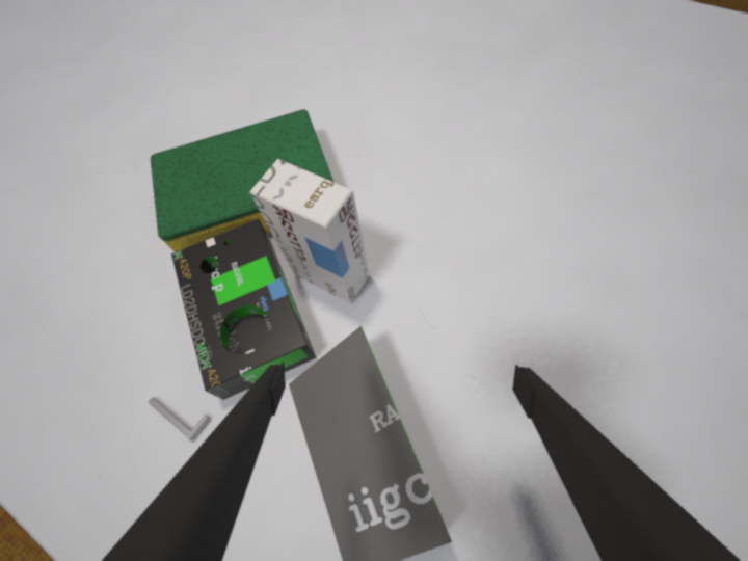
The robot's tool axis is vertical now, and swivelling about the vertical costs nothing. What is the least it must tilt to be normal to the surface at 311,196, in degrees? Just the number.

0

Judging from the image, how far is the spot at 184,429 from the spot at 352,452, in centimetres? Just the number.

9.6

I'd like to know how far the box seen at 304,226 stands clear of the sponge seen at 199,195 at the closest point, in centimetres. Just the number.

2.2

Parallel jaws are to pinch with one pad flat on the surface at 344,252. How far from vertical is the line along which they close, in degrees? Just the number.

90

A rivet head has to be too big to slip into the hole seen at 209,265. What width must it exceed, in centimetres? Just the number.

1.2

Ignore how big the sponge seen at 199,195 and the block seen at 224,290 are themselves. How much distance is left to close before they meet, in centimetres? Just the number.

0.4

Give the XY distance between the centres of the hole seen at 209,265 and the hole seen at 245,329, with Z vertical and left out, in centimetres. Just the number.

4.9

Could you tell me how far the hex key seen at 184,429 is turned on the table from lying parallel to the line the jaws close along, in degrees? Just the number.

34

